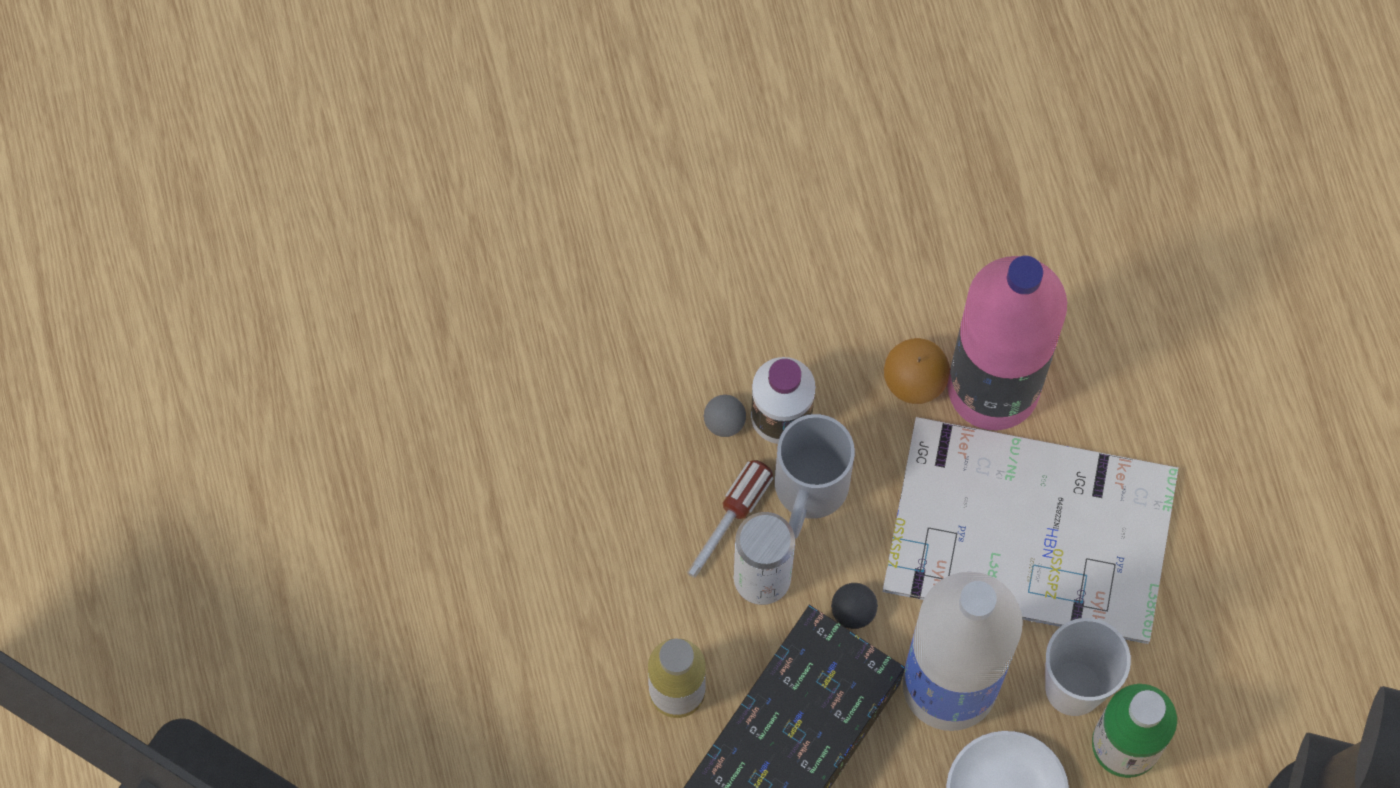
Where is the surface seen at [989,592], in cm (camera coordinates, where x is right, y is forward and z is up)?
(24.0, 272.1, -16.4)

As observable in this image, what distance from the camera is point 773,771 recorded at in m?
2.922

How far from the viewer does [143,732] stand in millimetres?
2999

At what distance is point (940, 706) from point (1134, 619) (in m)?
0.224

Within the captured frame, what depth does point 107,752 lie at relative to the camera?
2700mm

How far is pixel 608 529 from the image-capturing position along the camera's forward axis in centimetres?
306.0

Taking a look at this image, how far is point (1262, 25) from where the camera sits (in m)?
3.220

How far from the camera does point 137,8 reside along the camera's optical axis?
3.223 metres

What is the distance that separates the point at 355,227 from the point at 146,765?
72.4cm

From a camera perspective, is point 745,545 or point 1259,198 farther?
point 1259,198

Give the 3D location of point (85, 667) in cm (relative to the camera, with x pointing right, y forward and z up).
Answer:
(-56.4, 301.7, -25.1)

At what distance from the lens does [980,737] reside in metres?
2.978

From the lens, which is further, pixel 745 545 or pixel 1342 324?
pixel 1342 324

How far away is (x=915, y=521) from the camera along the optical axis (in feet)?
10.012

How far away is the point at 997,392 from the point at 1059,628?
22.6 centimetres

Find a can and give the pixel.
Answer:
[763, 558]

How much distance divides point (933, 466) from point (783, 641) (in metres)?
0.237
